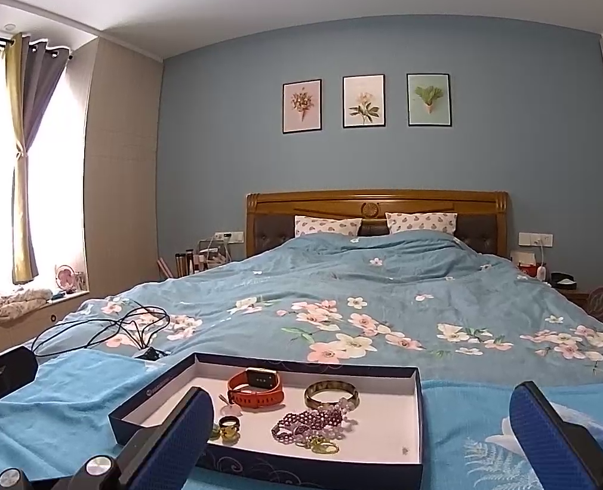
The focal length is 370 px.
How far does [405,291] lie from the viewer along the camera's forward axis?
1.297 m

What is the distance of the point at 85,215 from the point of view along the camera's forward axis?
2299 mm

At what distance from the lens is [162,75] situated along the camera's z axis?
9.628 feet

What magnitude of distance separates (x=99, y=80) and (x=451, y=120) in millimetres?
2568

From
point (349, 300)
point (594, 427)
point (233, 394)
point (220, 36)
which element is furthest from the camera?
point (220, 36)

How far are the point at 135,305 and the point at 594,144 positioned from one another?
111.97 inches

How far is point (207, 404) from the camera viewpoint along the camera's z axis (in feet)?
0.347

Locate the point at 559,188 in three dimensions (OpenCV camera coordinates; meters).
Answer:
(1.706, -0.439, 2.017)

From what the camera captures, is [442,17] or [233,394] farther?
[442,17]

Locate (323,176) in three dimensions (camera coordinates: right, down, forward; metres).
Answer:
(0.144, -0.477, 2.546)

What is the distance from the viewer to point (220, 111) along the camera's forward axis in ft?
9.103

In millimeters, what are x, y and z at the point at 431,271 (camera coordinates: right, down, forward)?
(621, 124, 1682)

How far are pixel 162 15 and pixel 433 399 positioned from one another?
2.836 metres

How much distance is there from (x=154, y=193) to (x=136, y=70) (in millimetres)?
1094

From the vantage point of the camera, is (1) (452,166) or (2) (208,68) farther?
(2) (208,68)

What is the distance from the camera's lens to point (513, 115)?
2.084 m

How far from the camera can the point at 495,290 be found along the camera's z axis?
1230 millimetres

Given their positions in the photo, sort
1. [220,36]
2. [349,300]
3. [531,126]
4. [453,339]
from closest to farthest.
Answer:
[453,339], [349,300], [531,126], [220,36]

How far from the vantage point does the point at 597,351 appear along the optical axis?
603 mm

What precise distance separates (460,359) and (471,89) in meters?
2.174

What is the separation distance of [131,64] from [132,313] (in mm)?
2409

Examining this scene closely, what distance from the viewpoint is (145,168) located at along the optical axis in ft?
9.431

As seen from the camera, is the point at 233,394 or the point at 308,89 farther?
the point at 308,89
